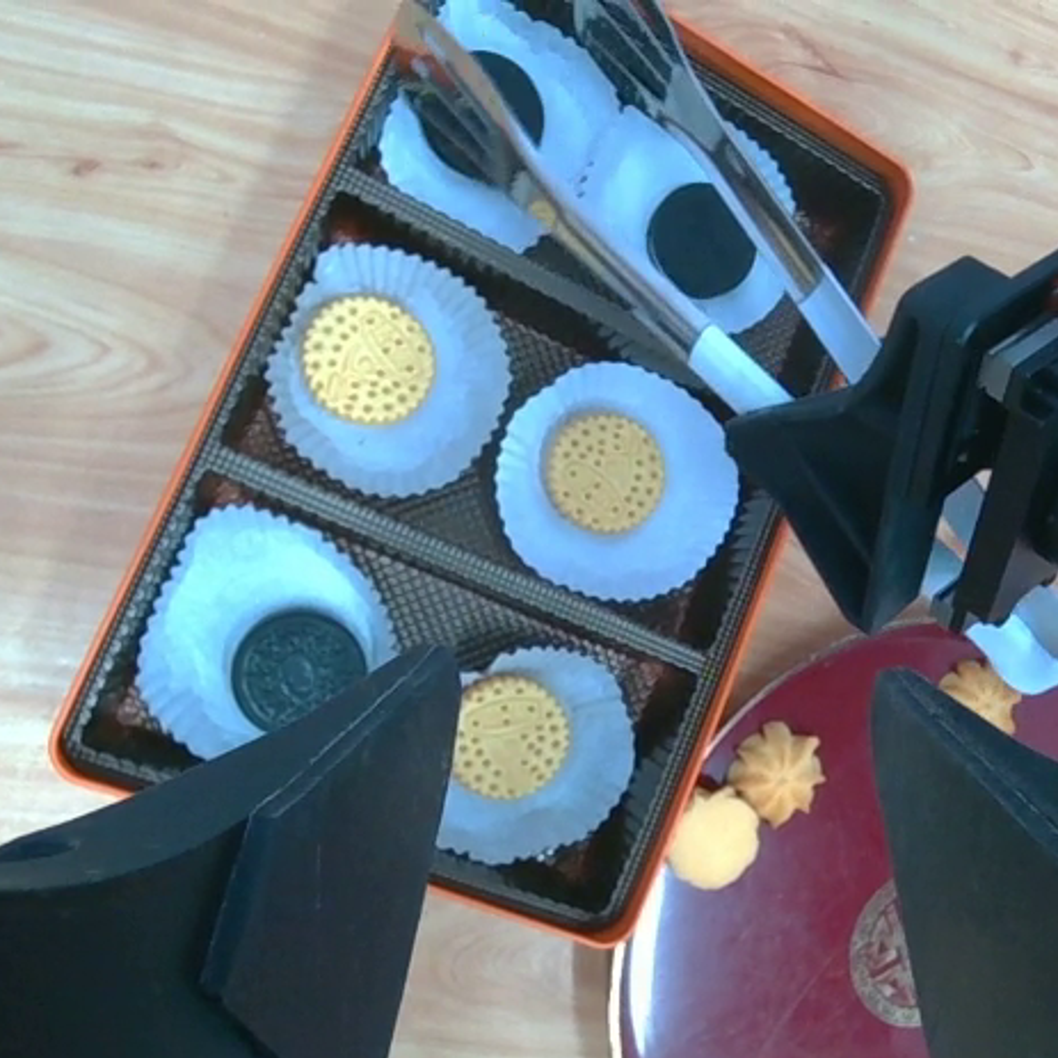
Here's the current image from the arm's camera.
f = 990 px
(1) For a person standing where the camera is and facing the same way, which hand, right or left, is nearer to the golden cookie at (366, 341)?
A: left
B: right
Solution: A
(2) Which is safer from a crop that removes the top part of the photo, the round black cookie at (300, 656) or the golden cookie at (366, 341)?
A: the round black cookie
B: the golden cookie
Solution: A
